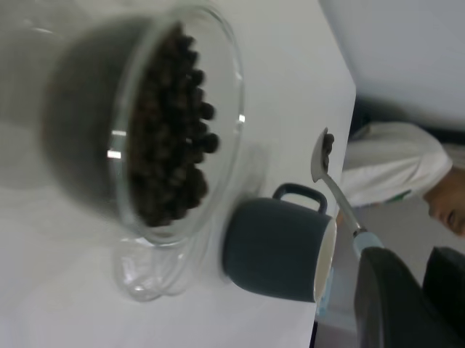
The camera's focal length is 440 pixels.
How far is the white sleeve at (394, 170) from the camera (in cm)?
121.4
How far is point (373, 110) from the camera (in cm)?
113.6
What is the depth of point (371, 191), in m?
1.150
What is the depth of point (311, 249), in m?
0.378
